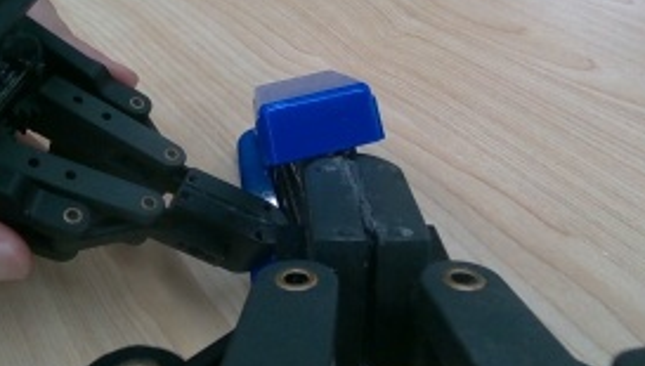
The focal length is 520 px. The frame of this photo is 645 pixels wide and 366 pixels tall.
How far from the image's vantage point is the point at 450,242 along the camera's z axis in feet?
0.652

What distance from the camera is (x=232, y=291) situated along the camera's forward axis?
193 mm

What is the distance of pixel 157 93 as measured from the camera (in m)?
0.270

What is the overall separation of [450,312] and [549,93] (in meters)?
0.211

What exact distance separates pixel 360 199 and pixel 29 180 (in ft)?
0.316

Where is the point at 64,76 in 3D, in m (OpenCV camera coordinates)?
(-0.082, -0.034, 0.160)

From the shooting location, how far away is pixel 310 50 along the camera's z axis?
11.12 inches

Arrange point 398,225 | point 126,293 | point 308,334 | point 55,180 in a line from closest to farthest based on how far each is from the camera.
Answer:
point 308,334, point 398,225, point 55,180, point 126,293

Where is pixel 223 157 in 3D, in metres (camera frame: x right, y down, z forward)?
(-0.046, -0.012, 0.237)

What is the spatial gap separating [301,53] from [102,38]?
0.413 ft

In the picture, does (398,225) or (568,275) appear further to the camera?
(568,275)

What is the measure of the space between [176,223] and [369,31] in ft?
0.584

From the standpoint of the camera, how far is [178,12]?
318 millimetres

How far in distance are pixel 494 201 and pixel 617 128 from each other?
7.2 centimetres

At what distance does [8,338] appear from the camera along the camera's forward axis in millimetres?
187

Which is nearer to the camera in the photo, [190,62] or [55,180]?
[55,180]

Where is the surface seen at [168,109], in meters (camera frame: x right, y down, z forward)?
(-0.079, -0.038, 0.261)

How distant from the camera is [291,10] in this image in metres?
0.309

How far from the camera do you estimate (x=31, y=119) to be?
156mm

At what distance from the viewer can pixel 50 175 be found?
0.459ft

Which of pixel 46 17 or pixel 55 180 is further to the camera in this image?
pixel 46 17

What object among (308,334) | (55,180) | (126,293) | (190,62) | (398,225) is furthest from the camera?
(190,62)

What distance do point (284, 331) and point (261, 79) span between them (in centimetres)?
22.3
